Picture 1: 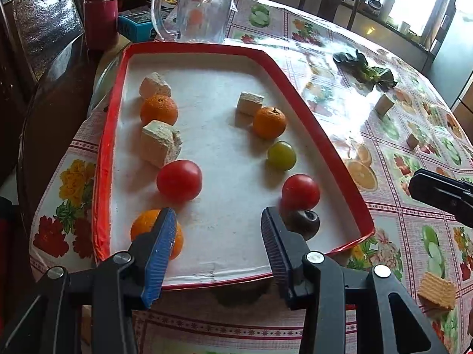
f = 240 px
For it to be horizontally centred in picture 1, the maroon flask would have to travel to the right.
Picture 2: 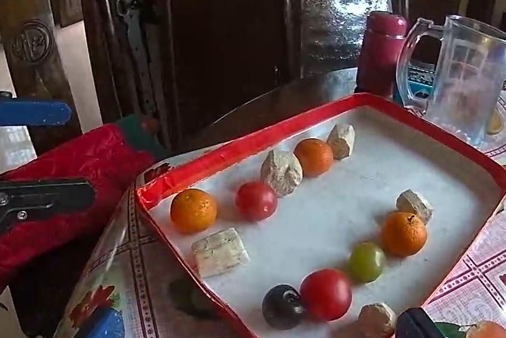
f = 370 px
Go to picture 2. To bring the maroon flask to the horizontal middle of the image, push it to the left.
